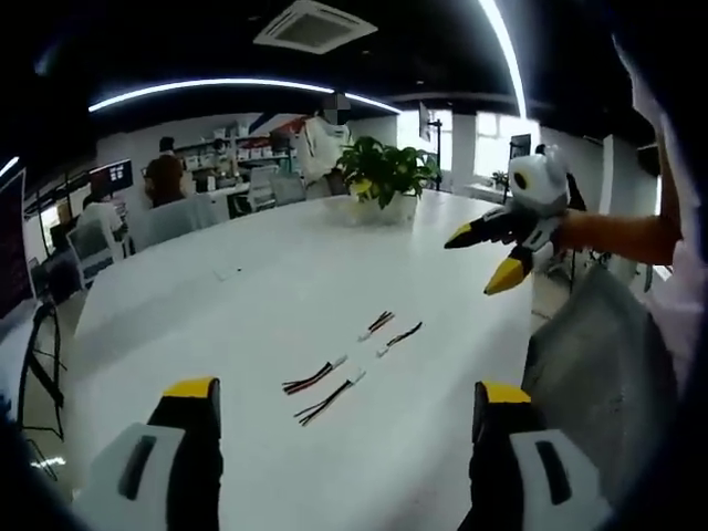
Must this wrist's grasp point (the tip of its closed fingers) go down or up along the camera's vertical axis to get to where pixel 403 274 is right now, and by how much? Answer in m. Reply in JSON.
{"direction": "up", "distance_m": 0.050}

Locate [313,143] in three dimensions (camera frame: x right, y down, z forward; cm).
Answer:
(-27.6, -91.7, 143.4)

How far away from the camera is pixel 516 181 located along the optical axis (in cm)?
22.0

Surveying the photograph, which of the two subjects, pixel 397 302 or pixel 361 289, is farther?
pixel 361 289

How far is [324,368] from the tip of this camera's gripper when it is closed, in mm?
162

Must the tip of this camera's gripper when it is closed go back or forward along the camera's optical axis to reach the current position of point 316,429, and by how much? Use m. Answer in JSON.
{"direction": "forward", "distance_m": 0.073}

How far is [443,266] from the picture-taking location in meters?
0.532

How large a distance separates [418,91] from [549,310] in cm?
485.7

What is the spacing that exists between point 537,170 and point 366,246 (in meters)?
0.495

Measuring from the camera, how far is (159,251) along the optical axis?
0.697m

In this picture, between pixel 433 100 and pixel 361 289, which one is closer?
pixel 361 289

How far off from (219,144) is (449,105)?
5.655m

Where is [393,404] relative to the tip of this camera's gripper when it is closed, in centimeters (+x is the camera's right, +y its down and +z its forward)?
(4.6, 9.1, 10.1)

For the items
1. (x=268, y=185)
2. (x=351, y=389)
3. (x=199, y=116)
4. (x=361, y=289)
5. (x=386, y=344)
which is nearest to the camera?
(x=351, y=389)

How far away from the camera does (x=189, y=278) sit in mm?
490

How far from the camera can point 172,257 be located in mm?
629

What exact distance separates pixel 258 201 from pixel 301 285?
2.888 meters

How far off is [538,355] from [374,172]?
704 millimetres

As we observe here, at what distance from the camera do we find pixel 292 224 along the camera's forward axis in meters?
0.880

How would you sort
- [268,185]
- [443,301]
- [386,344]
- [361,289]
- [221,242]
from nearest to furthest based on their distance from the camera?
[386,344], [443,301], [361,289], [221,242], [268,185]

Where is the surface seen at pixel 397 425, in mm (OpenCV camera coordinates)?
(46, 155, 201)

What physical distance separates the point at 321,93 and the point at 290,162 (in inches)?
78.43

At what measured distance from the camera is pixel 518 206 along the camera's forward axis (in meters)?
0.245

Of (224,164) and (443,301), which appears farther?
(224,164)

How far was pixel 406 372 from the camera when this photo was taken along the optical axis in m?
0.266

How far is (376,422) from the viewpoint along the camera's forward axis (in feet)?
0.677

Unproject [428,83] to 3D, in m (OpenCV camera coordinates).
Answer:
(1.514, -3.827, 3.322)
